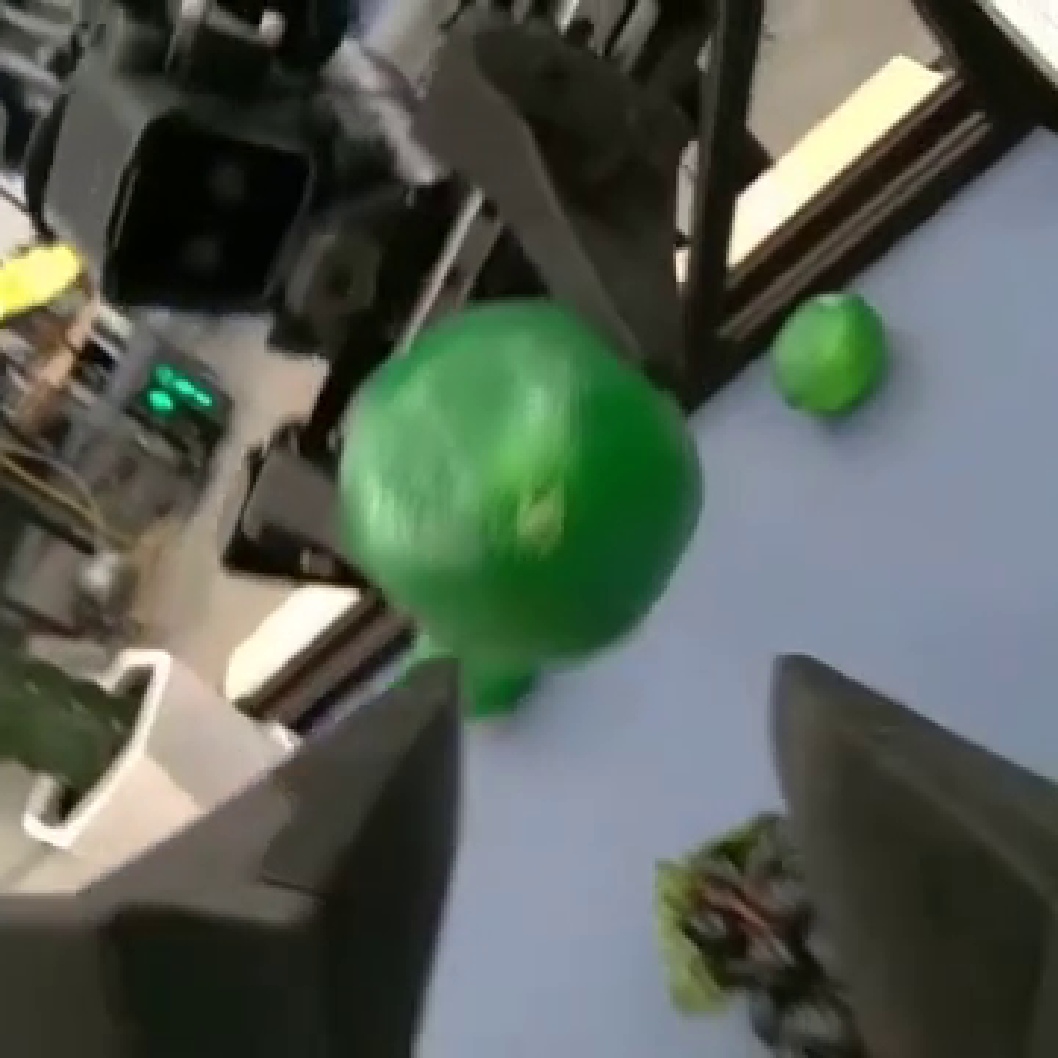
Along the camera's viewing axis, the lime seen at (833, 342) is 46.6 cm out.
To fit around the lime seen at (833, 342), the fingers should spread 5.5 cm.
